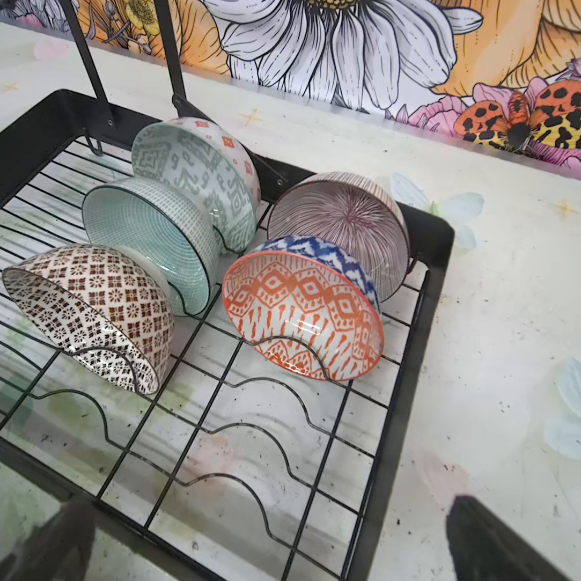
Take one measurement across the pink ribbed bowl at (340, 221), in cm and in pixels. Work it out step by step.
Actual size ≈ 10.6 cm
Opposite edges: (286, 191), (410, 260)
Size in the image = √((410 - 286)² + (260 - 191)²) = 142 px
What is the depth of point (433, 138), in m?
0.471
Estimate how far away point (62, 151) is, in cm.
42.5
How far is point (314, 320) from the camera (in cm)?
29.8
